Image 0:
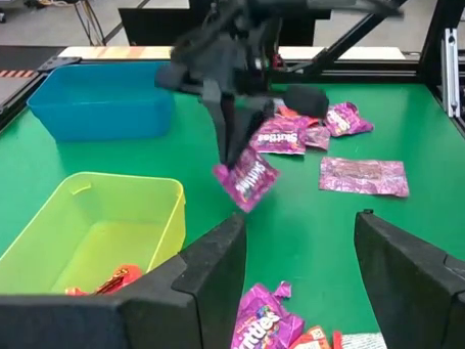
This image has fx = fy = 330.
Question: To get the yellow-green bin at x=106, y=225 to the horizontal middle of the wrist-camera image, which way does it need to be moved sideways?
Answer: Right.

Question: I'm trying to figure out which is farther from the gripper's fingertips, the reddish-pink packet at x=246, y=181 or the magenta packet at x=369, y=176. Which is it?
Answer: The magenta packet.

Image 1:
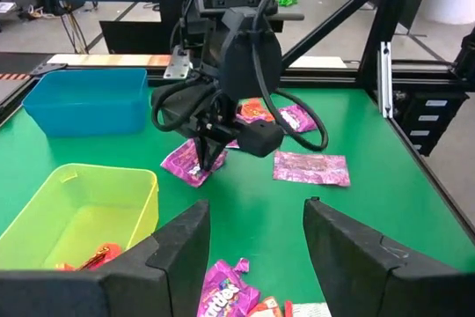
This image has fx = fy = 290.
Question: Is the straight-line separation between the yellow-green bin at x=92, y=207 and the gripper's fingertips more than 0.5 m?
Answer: No.

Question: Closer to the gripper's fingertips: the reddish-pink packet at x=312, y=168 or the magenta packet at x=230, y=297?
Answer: The magenta packet.

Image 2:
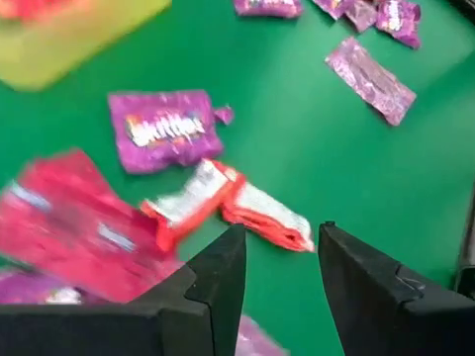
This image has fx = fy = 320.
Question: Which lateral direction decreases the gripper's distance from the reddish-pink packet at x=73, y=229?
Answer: Left.

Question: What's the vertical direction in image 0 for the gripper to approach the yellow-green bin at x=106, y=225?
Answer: Down.

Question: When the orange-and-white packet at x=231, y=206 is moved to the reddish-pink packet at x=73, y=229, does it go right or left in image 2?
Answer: Left.

